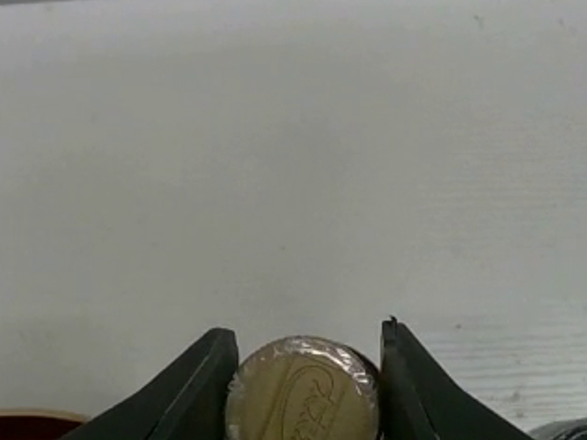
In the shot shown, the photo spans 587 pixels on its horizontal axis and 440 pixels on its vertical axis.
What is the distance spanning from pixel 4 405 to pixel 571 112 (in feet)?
1.050

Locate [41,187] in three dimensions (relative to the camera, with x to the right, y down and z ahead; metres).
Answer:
(-0.134, -0.017, 0.400)

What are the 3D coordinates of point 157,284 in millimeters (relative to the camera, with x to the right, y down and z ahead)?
(-68, 32, 370)

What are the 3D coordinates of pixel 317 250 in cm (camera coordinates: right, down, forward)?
(1.2, 1.6, 36.7)

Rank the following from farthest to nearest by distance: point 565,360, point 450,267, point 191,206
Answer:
point 191,206
point 450,267
point 565,360

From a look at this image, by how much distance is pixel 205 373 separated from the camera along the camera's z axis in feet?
0.379

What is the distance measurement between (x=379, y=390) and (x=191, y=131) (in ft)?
0.971

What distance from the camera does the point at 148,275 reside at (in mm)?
373

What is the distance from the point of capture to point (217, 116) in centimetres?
40.3

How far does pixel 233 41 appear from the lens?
0.420 m

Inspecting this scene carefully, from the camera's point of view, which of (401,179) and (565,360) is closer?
(565,360)

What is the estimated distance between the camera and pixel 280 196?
14.98 inches

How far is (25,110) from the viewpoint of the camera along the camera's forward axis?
1.378 ft

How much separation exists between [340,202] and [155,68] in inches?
5.30

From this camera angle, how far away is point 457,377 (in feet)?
1.096

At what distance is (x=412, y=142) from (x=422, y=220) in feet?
0.145

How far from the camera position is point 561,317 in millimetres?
338

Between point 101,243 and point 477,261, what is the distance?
0.627ft

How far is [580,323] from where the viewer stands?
13.23 inches

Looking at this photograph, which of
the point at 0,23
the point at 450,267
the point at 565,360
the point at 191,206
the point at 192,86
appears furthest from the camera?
the point at 0,23

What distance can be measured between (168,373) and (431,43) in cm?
32.8

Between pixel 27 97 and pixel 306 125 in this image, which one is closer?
pixel 306 125

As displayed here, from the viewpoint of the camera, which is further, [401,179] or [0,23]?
[0,23]
